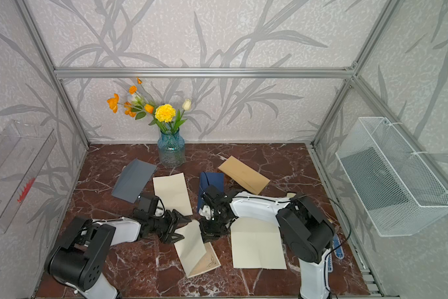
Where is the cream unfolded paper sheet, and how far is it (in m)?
(259, 249), 0.889 m
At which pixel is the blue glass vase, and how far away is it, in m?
(170, 147), 1.050 m
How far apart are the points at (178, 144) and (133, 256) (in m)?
0.487
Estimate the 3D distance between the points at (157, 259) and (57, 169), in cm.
57.2
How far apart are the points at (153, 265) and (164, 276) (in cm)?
5.6
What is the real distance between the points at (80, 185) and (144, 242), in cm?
41.1
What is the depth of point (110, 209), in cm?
99.4
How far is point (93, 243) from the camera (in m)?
0.481
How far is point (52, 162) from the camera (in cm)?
99.2
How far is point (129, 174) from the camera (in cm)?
110.7
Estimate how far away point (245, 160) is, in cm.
116.6
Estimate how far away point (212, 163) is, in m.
1.150
